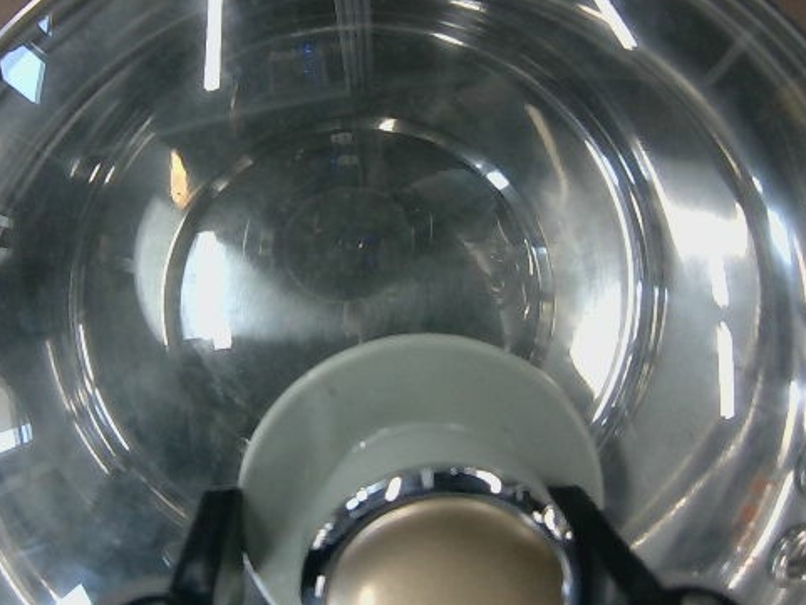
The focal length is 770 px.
Prompt: How far do I need to slide sideways to line up with the beige lid knob?
Response: Compared with the fingertips, the beige lid knob sits off to the side by 0.6 cm to the right.

